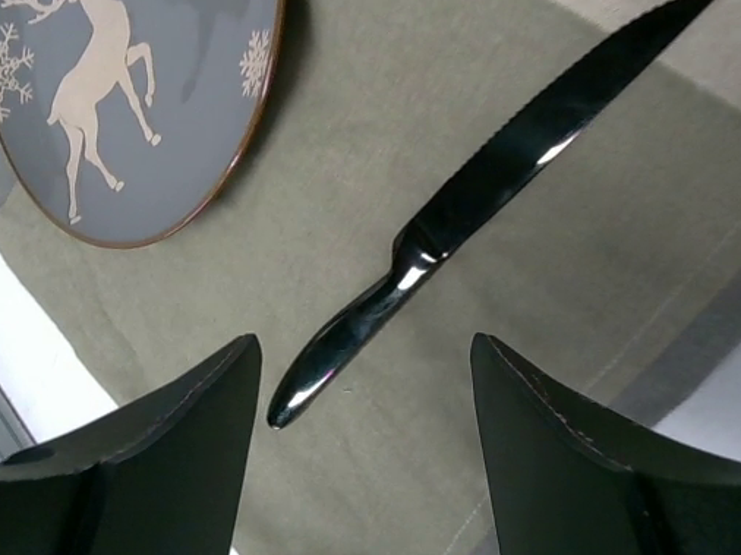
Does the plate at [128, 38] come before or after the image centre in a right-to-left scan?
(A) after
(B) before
A
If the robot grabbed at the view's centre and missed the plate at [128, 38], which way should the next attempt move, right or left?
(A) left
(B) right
A
